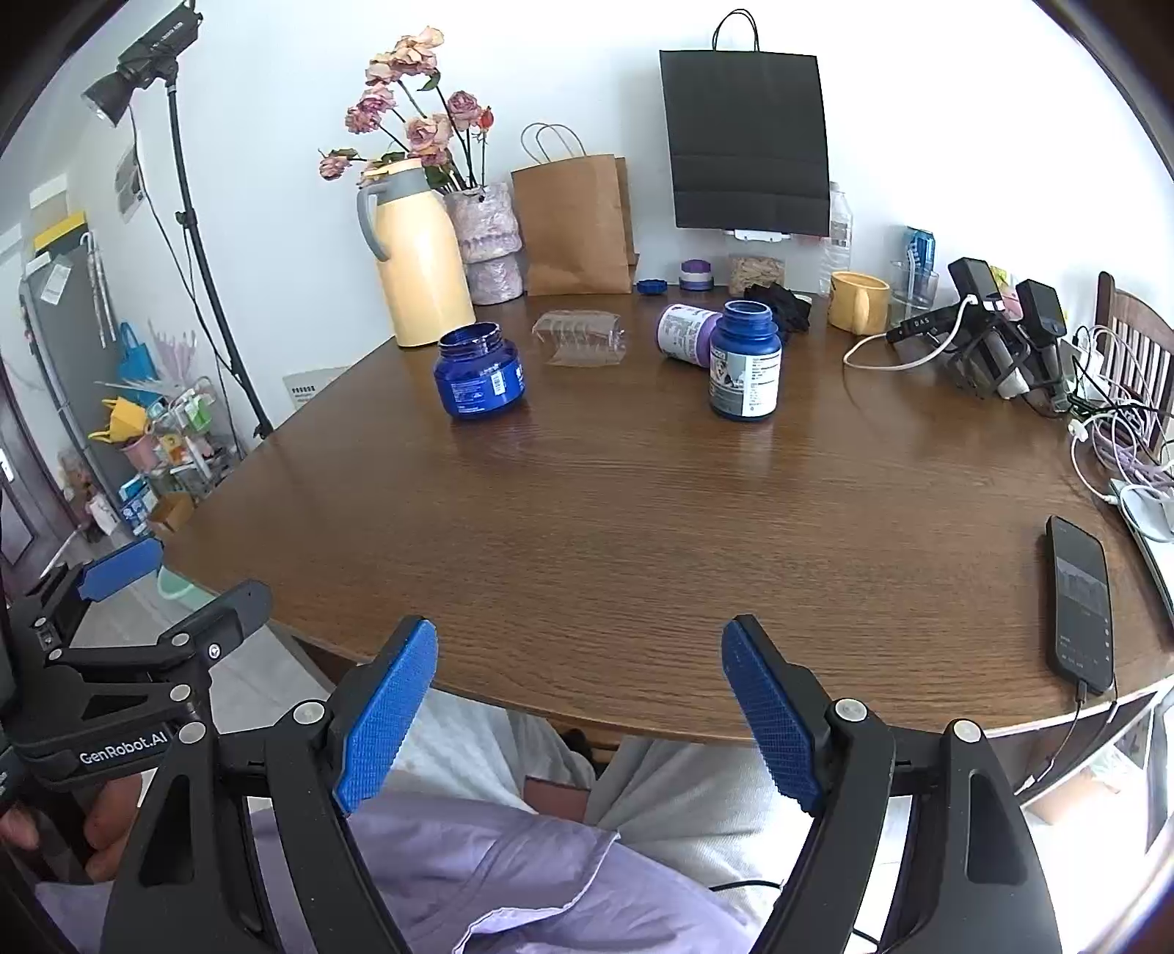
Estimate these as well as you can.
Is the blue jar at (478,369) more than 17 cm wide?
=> no
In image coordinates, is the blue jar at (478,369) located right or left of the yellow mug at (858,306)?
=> left
